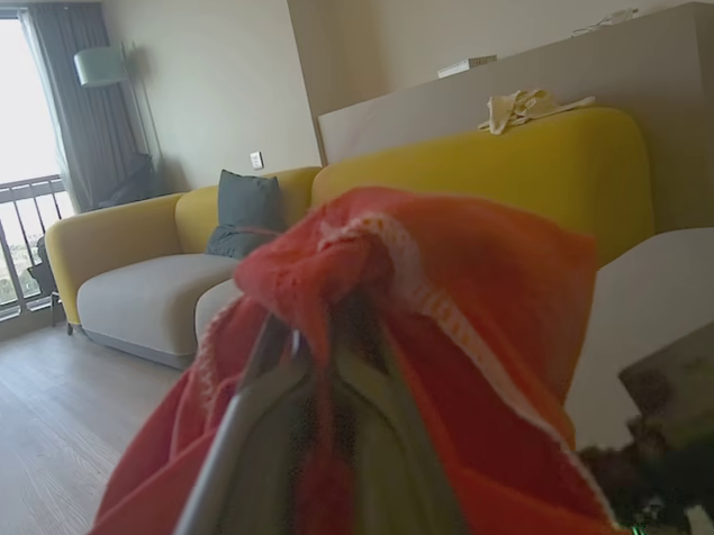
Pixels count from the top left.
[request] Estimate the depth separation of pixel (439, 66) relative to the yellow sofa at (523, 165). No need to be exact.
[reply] 0.8 metres
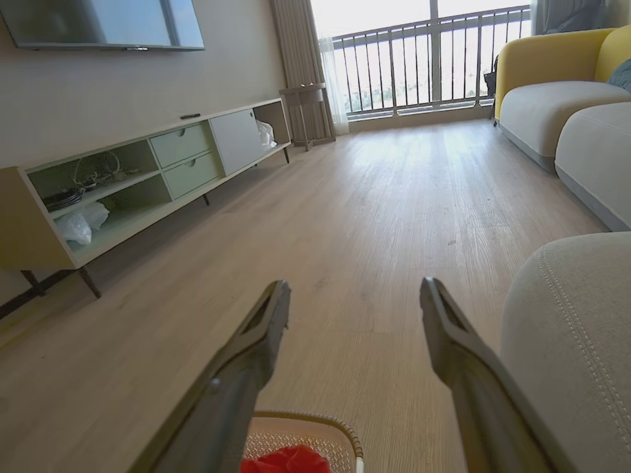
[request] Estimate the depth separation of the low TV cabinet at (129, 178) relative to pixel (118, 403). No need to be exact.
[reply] 0.6 metres
